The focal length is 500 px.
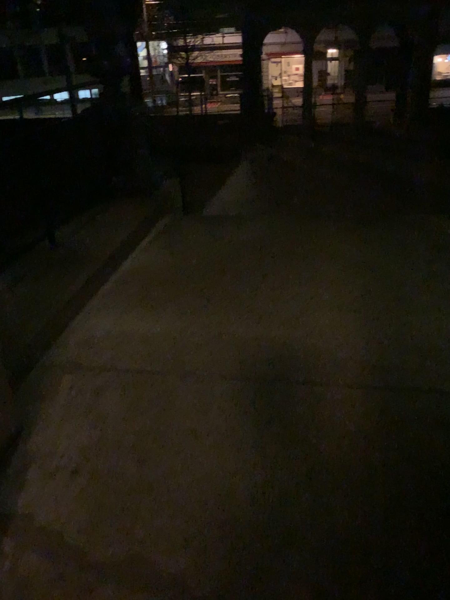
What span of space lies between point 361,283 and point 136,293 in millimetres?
1449

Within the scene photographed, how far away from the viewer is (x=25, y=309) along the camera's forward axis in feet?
8.78

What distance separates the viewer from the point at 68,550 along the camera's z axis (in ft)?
5.33

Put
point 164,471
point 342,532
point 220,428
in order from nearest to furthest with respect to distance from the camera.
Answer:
point 342,532 → point 164,471 → point 220,428

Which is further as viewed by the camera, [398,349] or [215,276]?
[215,276]

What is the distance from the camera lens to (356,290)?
122 inches

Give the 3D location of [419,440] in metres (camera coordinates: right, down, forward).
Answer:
(0.77, 0.58, 1.95)

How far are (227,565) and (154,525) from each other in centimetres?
29

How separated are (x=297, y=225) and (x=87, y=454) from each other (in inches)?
112

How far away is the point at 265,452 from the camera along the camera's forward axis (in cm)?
196

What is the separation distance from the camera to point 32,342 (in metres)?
2.54

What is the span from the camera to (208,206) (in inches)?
191

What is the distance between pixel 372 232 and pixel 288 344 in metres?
1.79

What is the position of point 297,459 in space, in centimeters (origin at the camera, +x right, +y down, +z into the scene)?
(28, 64, 191)

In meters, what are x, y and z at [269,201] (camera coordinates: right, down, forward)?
(0.45, -0.91, 4.95)

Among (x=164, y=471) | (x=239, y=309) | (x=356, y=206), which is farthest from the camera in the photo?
(x=356, y=206)

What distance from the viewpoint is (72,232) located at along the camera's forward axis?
150 inches

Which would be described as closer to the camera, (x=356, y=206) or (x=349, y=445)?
(x=349, y=445)

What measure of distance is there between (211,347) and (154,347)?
1.00 feet

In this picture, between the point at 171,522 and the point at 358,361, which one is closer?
the point at 171,522

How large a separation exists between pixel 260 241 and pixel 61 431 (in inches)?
90.7

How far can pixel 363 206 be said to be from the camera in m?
4.65

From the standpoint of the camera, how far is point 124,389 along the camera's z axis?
2.37m
